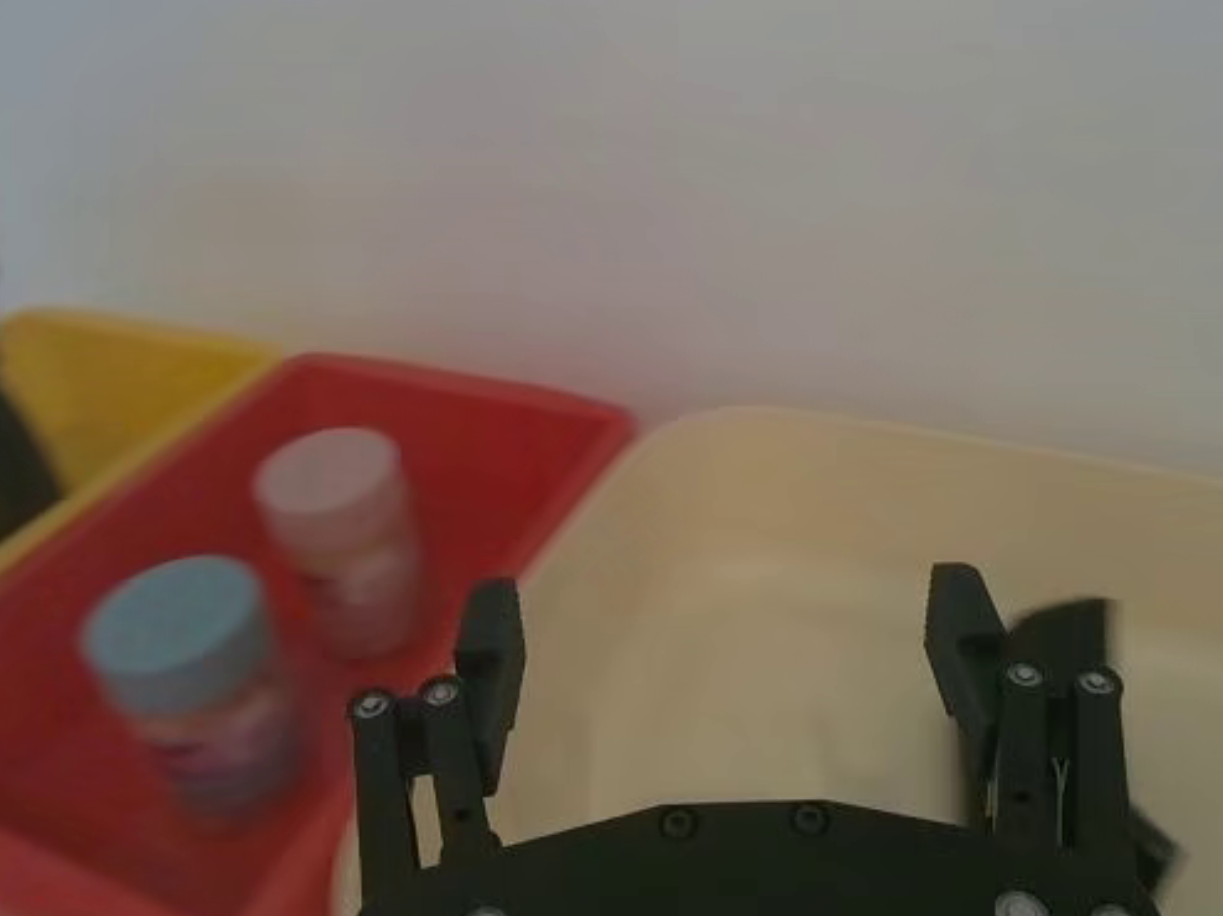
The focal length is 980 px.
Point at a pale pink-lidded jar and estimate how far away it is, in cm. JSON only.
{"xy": [335, 491], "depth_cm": 35.2}
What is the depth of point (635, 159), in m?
0.426
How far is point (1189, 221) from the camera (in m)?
0.365
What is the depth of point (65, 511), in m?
0.381
